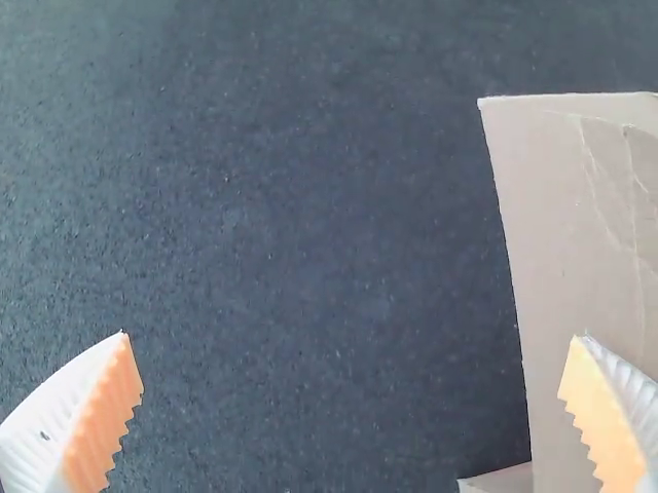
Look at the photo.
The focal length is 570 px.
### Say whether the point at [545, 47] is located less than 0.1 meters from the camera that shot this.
no

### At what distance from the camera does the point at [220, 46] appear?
0.316 meters

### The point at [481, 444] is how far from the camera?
0.248 meters

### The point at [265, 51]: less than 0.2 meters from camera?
no

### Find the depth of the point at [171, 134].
0.295 meters

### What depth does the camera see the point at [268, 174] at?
0.288 meters

